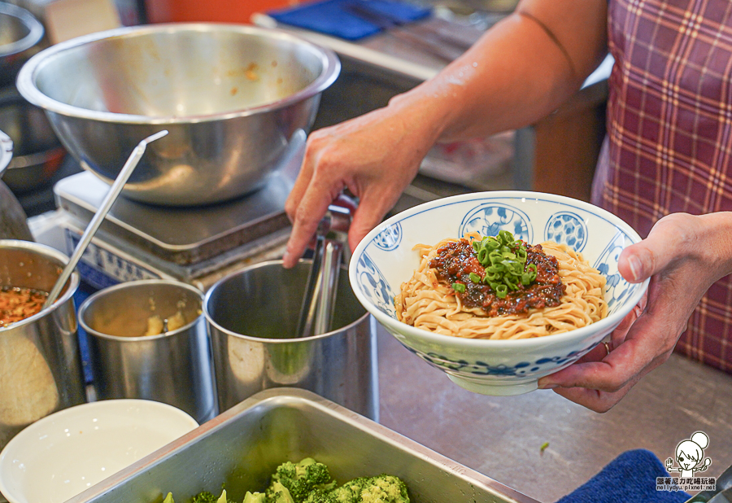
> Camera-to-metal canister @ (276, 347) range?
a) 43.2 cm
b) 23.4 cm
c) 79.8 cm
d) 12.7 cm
c
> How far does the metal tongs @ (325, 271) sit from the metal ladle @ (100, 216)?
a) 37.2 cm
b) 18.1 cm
b
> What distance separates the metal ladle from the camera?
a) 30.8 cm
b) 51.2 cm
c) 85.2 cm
c
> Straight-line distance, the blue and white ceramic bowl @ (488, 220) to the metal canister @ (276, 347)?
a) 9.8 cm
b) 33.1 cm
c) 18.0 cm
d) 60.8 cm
c
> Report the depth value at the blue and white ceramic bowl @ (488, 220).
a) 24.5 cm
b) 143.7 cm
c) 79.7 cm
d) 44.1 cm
c
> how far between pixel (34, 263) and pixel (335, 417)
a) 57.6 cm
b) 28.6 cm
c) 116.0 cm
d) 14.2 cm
b
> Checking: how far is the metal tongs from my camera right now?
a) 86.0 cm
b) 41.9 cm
a
